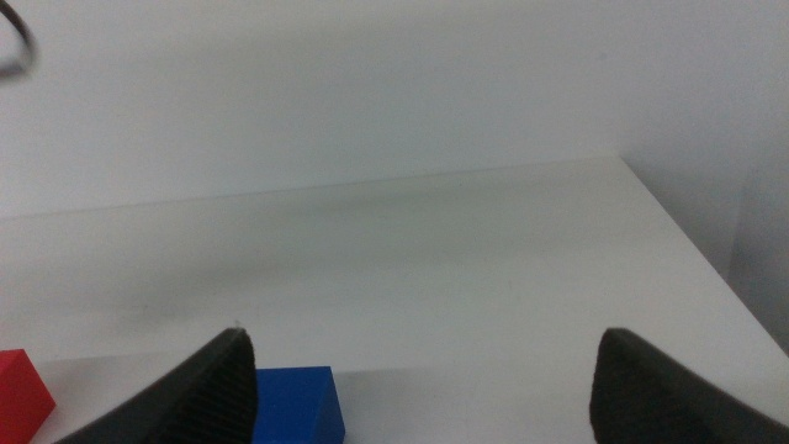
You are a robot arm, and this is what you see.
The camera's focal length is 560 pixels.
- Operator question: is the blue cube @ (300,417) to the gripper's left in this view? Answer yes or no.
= Yes
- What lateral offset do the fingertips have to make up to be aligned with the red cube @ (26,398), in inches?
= left 9.5
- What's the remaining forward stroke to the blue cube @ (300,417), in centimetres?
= 12.5
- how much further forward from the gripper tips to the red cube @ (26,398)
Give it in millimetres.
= 192
